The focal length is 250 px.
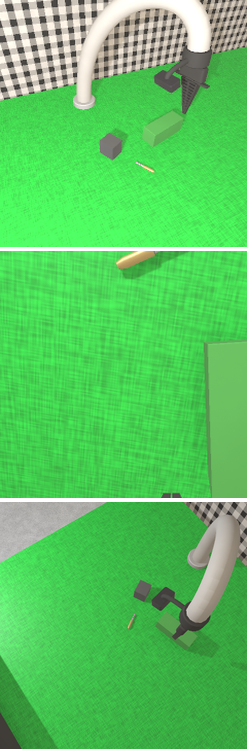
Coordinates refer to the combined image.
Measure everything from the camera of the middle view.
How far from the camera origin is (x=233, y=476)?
198 mm

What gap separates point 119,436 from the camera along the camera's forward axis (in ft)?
0.92

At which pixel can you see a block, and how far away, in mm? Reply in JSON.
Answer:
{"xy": [241, 419], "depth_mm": 189}

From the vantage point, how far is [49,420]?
29.9 cm

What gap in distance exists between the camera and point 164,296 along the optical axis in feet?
0.81

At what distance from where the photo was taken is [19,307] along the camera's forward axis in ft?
0.94

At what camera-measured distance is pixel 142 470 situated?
281 millimetres

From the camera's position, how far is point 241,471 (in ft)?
0.64

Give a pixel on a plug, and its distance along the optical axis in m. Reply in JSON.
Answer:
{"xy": [148, 251], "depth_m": 0.237}

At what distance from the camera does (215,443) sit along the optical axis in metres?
0.20
